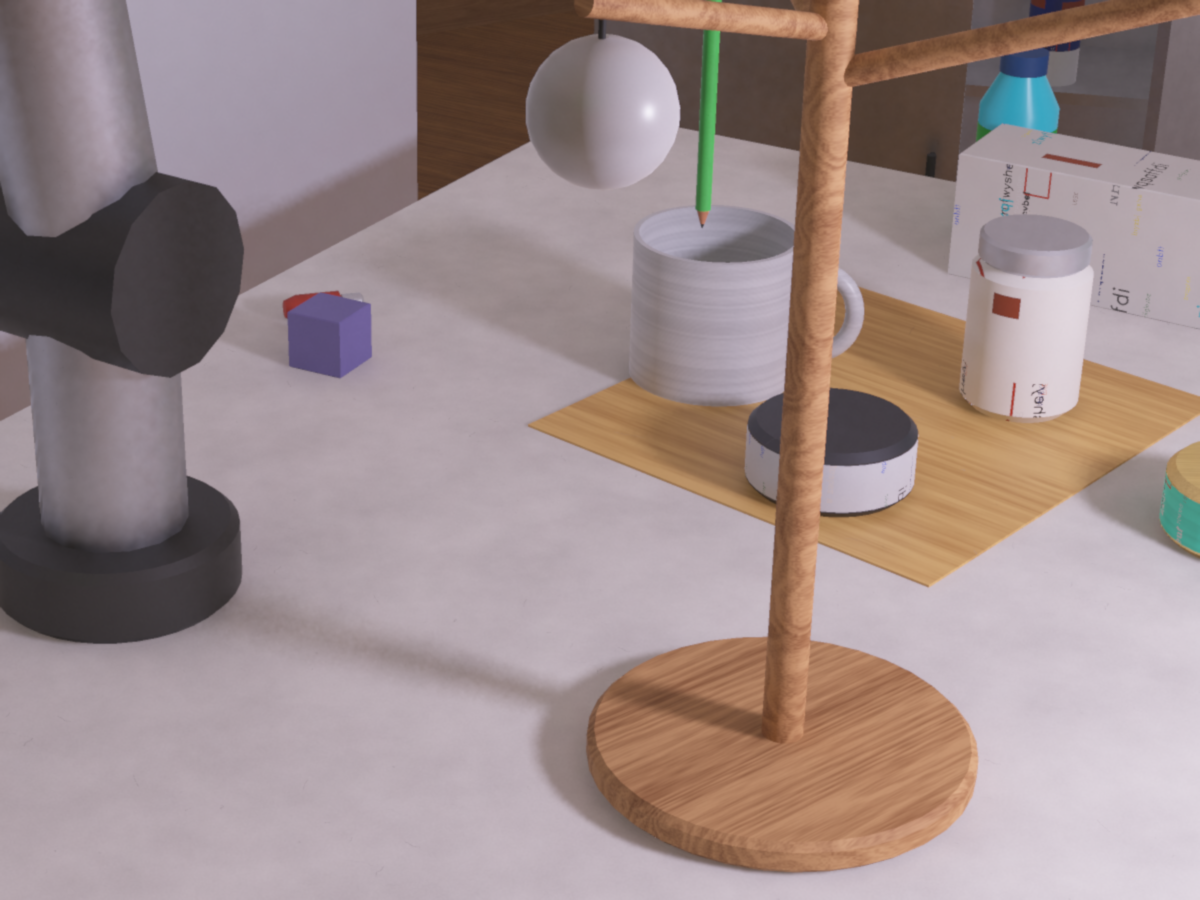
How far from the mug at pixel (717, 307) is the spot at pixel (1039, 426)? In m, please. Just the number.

0.18

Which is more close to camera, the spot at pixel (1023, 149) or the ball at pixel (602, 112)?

ball at pixel (602, 112)

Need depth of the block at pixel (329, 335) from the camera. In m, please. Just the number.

1.30

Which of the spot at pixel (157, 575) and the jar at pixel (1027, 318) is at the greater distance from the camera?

jar at pixel (1027, 318)

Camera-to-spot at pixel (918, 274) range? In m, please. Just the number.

1.47

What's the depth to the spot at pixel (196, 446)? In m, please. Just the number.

1.23

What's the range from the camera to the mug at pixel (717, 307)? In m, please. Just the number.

1.26

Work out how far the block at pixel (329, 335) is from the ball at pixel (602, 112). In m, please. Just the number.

0.56

